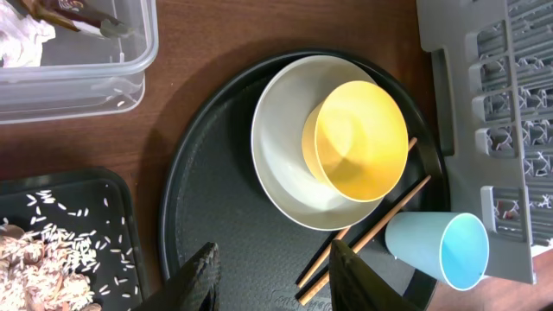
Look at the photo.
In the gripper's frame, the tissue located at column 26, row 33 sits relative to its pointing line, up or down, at 2.5 inches up.
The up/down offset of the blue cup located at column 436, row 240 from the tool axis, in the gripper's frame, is 5.0 inches down.
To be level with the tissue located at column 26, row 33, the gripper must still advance 5.9 inches.
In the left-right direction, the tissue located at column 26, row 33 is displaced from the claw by 7.1 inches left.
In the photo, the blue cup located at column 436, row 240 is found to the right of the gripper.
